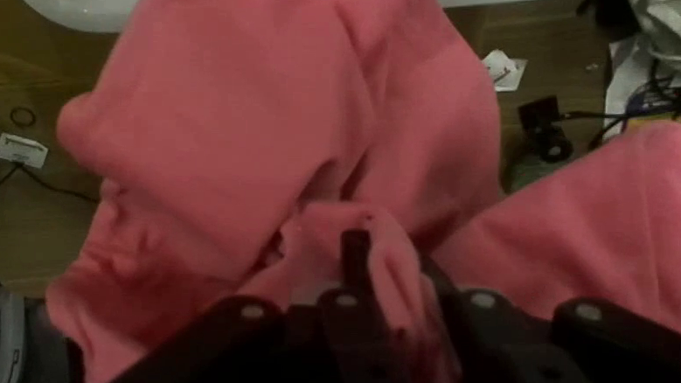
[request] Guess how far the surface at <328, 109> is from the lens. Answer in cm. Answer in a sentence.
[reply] Looking through the camera, the surface at <328, 109> is about 16.5cm away.
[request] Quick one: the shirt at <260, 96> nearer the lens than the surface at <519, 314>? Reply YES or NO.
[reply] NO
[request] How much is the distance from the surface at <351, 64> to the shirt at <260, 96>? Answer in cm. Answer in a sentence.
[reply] distance from the surface at <351, 64> to the shirt at <260, 96> is roughly 2.6cm
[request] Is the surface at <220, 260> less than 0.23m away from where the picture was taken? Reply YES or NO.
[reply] YES
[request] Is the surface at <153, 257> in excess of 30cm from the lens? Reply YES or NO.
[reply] NO
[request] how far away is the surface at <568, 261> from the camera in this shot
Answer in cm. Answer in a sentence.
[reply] The estimated depth of the surface at <568, 261> from the camera is 15.9cm.
